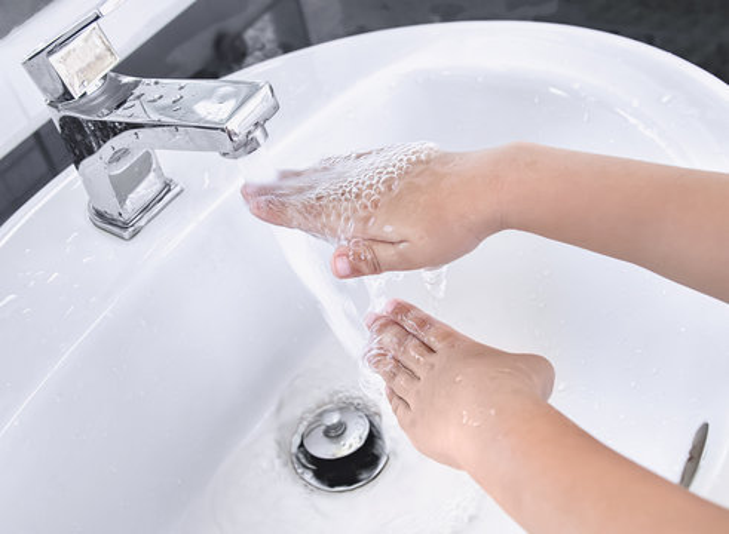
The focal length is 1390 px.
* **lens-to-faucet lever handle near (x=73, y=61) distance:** 28.9in.
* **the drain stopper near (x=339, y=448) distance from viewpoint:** 34.6in.
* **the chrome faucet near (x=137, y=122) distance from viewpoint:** 29.9in.
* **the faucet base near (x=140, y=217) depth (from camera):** 32.8in.
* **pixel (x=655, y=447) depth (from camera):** 31.7in.
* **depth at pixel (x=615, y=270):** 33.9in.
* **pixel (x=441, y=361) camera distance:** 32.4in.
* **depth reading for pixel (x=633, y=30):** 37.1in.
